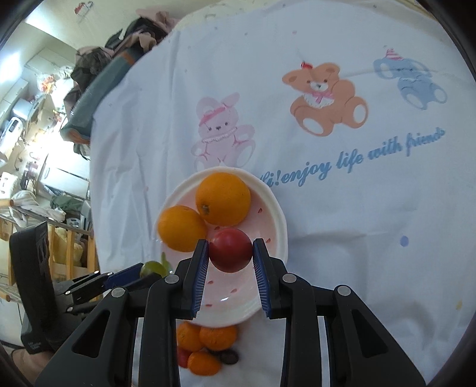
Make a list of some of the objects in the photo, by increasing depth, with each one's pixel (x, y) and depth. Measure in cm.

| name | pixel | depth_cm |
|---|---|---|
| red fruit | [230, 249] | 11.5 |
| orange fruit | [220, 339] | 15.8 |
| orange fruit | [187, 334] | 17.8 |
| orange fruit | [223, 199] | 18.6 |
| pink plate | [228, 299] | 19.3 |
| orange fruit | [180, 227] | 20.3 |

